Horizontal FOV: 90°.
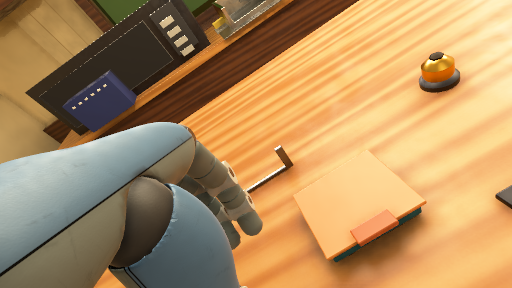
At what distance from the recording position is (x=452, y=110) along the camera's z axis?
38.0 cm

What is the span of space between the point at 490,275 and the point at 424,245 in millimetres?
55

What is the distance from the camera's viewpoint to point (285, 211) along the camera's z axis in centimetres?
40.8

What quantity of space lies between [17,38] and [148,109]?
4.754 ft

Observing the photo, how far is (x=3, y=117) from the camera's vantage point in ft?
6.701

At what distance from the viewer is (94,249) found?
0.081 meters

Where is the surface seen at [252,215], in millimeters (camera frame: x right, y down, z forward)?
(-4, 75, 271)

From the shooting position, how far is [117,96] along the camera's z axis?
134.2cm

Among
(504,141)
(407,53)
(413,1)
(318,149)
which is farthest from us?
(413,1)

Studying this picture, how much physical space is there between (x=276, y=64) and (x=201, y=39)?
2.548 ft

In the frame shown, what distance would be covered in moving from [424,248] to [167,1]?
1440 millimetres

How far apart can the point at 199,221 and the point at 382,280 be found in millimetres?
257

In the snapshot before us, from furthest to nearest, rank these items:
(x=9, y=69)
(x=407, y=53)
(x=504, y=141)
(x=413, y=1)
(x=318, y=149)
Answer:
(x=9, y=69) > (x=413, y=1) > (x=407, y=53) > (x=318, y=149) > (x=504, y=141)

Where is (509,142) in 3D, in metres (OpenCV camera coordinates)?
(0.306, -0.002, 0.311)

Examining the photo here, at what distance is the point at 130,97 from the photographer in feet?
4.563

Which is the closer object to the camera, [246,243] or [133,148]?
[133,148]

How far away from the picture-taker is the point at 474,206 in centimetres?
28.4

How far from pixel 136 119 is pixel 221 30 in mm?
718

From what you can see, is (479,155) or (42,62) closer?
(479,155)

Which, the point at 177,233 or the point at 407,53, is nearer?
the point at 177,233

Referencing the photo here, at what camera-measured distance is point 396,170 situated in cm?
36.0

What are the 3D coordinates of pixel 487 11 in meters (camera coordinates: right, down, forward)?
(0.438, -0.250, 0.488)

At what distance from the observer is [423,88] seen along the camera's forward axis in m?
0.431
